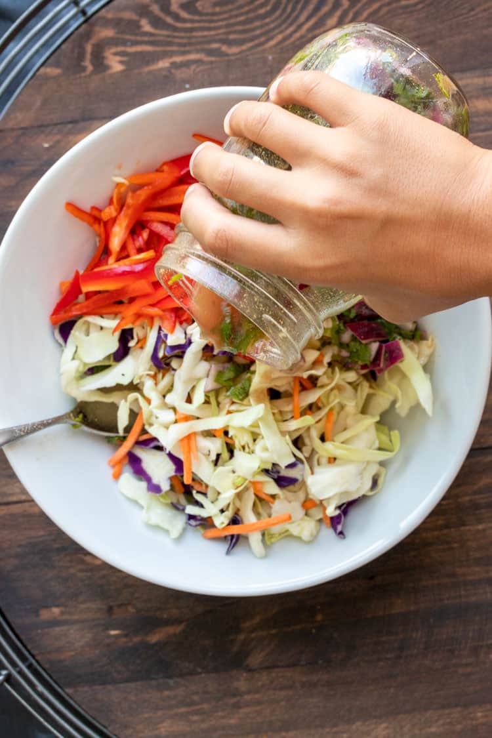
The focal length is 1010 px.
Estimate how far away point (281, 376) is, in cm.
48.4
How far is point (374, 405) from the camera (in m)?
0.51
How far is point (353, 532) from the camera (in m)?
0.49
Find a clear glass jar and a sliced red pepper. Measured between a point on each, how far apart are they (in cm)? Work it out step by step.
Clear glass jar: at (273, 297), depth ~ 41.2 cm
Sliced red pepper: at (103, 301), depth ~ 49.3 cm
Offset in the image plane ~ 8.1 cm
Depth offset = 49.3 - 41.2 = 8.1 cm
Total distance = sqrt(offset in the image plane**2 + depth offset**2) = sqrt(8.1**2 + 8.1**2) = 11.5 cm
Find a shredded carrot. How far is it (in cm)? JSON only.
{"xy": [248, 527], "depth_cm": 49.5}
